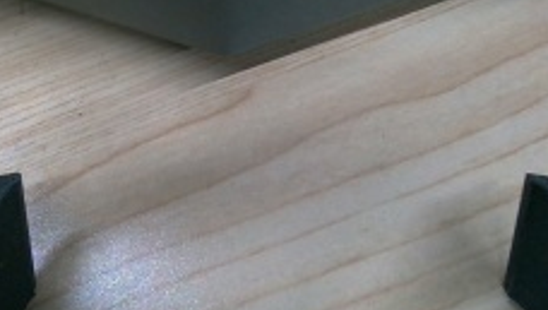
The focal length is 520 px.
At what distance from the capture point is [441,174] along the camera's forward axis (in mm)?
154

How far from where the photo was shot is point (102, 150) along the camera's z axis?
0.475 ft

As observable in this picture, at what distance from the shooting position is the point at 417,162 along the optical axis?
15.5cm

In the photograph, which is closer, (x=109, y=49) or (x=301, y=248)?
(x=301, y=248)

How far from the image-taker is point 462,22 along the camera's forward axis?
181 millimetres

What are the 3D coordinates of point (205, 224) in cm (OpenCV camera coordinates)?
(-1.9, 1.9, 13.9)

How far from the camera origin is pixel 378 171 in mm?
152

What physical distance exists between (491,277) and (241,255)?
0.07 meters

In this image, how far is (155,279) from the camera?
0.426ft

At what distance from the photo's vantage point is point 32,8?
0.17 m

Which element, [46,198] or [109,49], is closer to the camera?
[46,198]

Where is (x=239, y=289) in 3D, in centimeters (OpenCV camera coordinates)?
(-0.9, 3.4, 13.2)

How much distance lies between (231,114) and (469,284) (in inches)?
3.11

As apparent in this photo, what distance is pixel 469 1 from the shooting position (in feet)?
0.61

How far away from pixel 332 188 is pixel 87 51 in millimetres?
87

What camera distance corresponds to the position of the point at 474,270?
0.14 metres

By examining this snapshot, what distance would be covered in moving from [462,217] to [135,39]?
11.1 cm

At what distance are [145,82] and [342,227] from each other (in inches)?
2.85

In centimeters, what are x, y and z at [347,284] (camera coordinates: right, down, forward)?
(1.8, 3.3, 13.6)

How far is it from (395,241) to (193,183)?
56 millimetres
